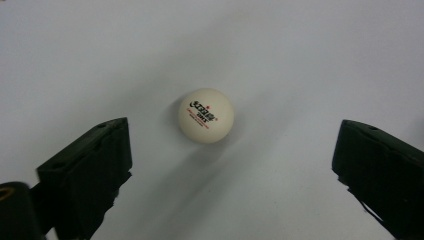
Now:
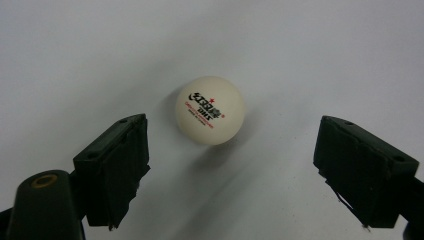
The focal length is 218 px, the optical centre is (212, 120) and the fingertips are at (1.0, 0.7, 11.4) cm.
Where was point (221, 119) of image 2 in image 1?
[215, 122]
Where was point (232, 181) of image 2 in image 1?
[222, 176]
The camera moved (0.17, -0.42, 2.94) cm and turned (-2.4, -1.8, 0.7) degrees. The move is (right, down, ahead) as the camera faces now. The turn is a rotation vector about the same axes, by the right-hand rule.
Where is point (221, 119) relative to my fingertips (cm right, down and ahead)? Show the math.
In image 1: (215, 122)
Lens distortion: small
Corrected for the turn = (215, 122) rotated by (2.4, 1.8, -0.7) degrees = (222, 113)
Parallax in y = 113 - 119 = -6 px, too small to triangulate
Depth ≈ 10.7 cm
Right of the camera = (x - centre x) * depth / focal length = (221 - 212) * 10.7 / 218 = 0.4 cm
Down from the camera = (y - centre y) * depth / focal length = (119 - 120) * 10.7 / 218 = 0.0 cm
From the fingertips = (right, down, depth) - fingertips = (0.4, 0.0, 10.7) - (1.0, 0.7, 11.4) = (-0.6, -0.7, -0.7) cm
Would the fingertips close on that exact spot? yes
